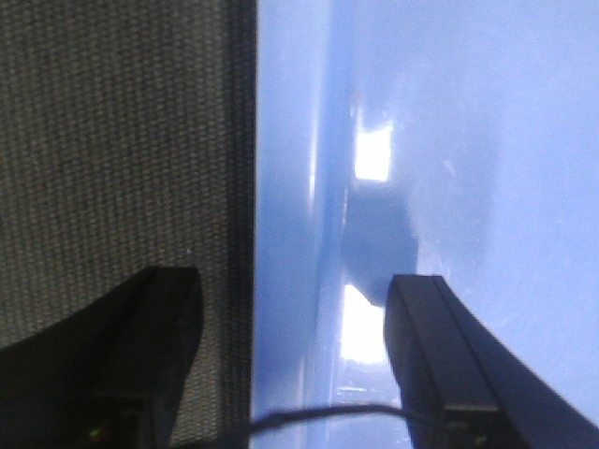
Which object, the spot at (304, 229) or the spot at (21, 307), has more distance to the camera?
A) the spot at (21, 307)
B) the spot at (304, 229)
A

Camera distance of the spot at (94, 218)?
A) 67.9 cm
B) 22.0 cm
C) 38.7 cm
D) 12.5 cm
D

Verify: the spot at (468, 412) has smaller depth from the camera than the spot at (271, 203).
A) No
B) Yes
B

